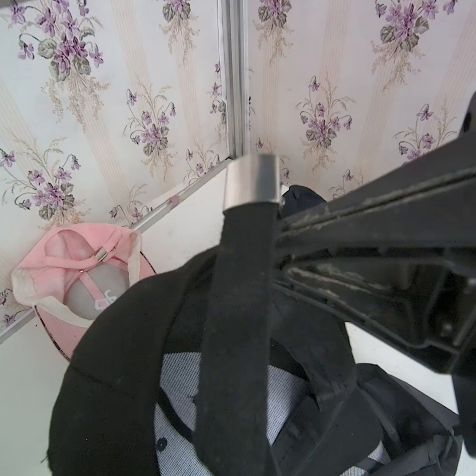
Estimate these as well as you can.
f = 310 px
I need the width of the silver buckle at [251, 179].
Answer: around 1.7 cm
